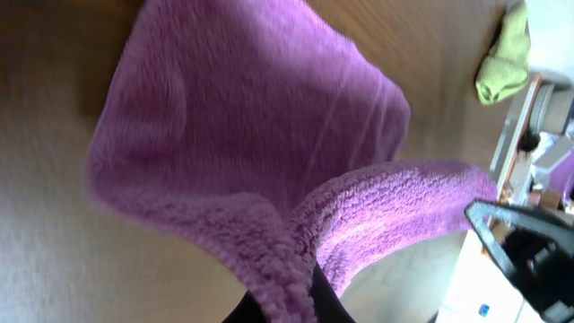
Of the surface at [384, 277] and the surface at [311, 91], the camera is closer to the surface at [311, 91].
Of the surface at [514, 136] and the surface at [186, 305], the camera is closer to the surface at [186, 305].
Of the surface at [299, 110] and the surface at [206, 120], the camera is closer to the surface at [206, 120].
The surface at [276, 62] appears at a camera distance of 18 centimeters.
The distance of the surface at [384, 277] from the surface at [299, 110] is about 35 centimeters.
